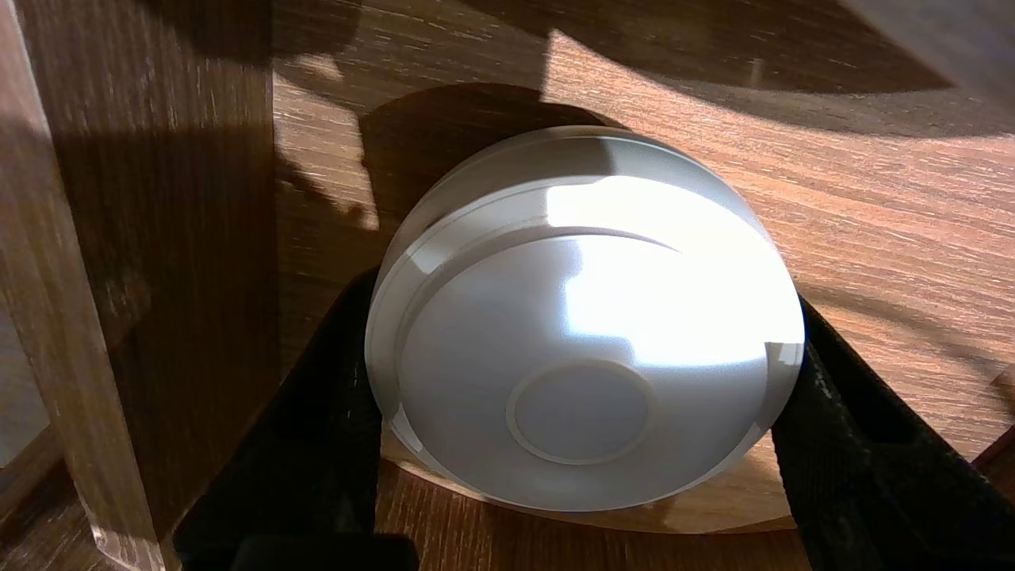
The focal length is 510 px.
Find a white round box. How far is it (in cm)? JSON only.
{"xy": [587, 322], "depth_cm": 7.5}
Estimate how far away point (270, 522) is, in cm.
6.1
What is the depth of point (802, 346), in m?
0.08
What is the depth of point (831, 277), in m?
0.14
